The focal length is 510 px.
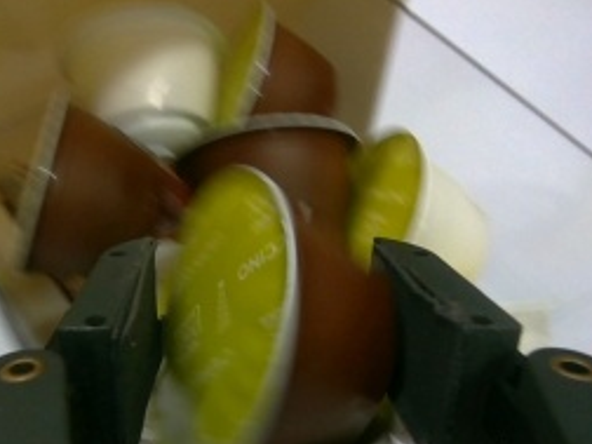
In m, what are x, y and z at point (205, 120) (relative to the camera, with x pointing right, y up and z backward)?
(-0.027, 0.030, -0.149)

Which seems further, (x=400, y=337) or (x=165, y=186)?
(x=165, y=186)

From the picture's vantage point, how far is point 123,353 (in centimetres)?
6.7

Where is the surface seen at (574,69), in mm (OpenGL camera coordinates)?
(212, 117, -431)

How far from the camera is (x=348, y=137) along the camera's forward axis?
13.8 centimetres

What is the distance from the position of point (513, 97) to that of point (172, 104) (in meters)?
0.33

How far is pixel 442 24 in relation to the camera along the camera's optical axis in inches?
18.67

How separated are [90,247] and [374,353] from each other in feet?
0.20

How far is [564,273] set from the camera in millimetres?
296

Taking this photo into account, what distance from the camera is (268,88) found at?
13.7 cm

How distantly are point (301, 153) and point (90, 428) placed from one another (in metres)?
0.08

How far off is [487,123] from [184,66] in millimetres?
288

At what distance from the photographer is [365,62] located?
0.520 ft

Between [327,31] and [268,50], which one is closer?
[268,50]

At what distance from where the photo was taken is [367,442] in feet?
0.28

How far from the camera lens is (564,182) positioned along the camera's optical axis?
34.5 cm

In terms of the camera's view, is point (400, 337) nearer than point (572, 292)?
Yes
